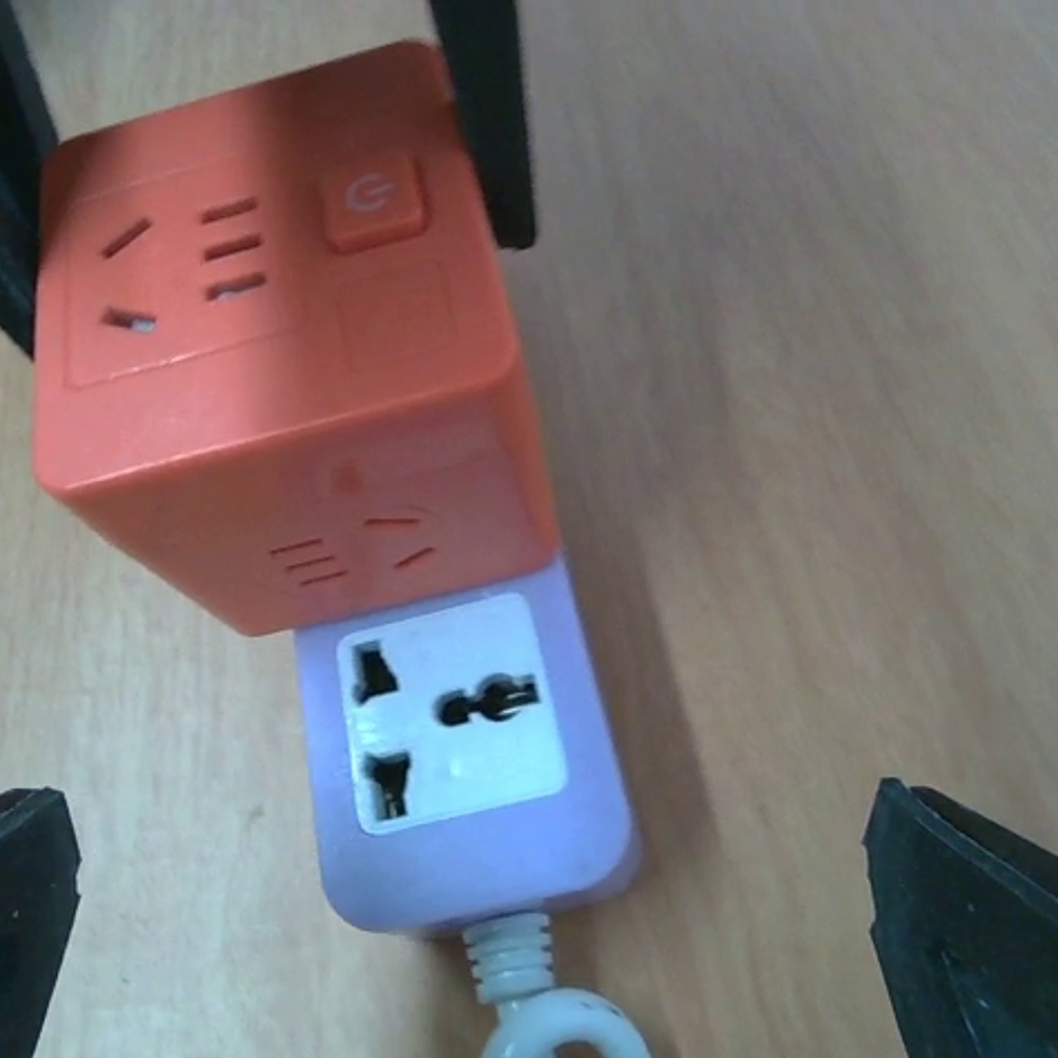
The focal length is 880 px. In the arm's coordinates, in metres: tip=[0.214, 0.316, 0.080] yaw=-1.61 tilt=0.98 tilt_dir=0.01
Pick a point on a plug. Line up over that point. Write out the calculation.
Plug: pixel (464, 769)
Spot straight below the gripper: (488, 891)
Gap right in the image ≈ -0.004 m
Gap up in the image ≈ 0.018 m
Image right, in the arm's axes = (cos(yaw), sin(yaw)) = (cos(-1.61), sin(-1.61)) = (-0.039, -0.999)
Image up, in the arm's axes = (-sin(yaw), cos(yaw)) = (0.999, -0.039)
Move = gap right × image right + gap up × image up = -0.004 × (-0.039, -0.999) + 0.018 × (0.999, -0.039) = (0.018, 0.003) m
New position = tip + move = (0.214, 0.316) + (0.018, 0.003) = (0.232, 0.319) m
Length of the move = √(0.018² + 0.003²) = 0.018 m
Lined up to begin with (within 0.02 m)? 0.018 < 0.02, so yes
